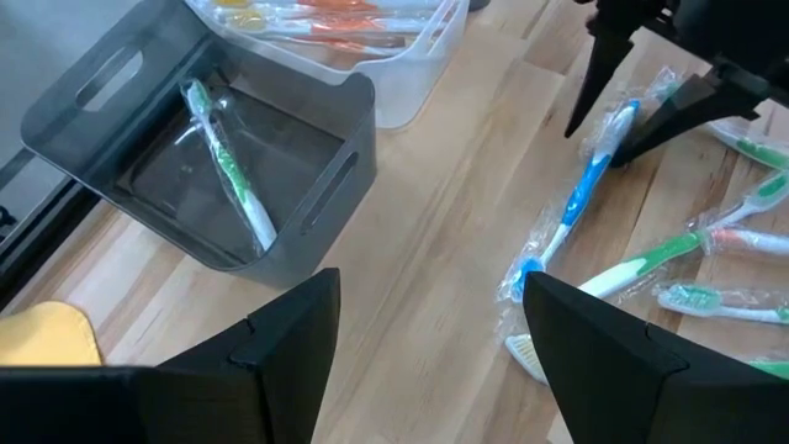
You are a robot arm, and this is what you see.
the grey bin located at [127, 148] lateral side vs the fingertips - left
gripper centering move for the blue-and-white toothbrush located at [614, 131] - 147 millimeters to the right, 22 millimeters up
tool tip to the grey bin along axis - 214 millimeters
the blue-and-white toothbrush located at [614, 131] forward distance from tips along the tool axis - 198 millimeters
